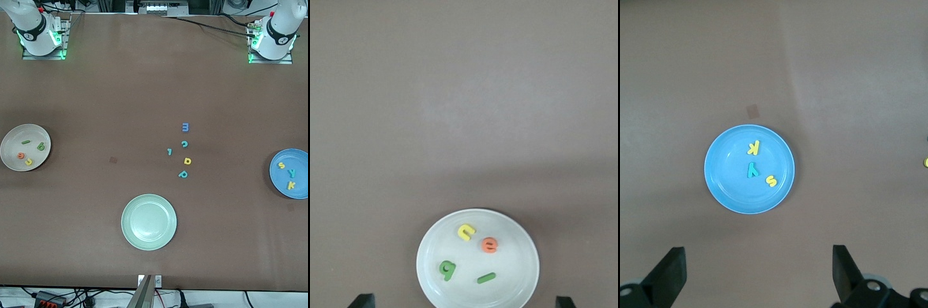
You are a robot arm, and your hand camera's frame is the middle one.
**Question:** How far are the fingers' ends from the beige plate seen at column 470, row 301? Roughly is fine. Don't use digits.
**Answer:** fifteen inches

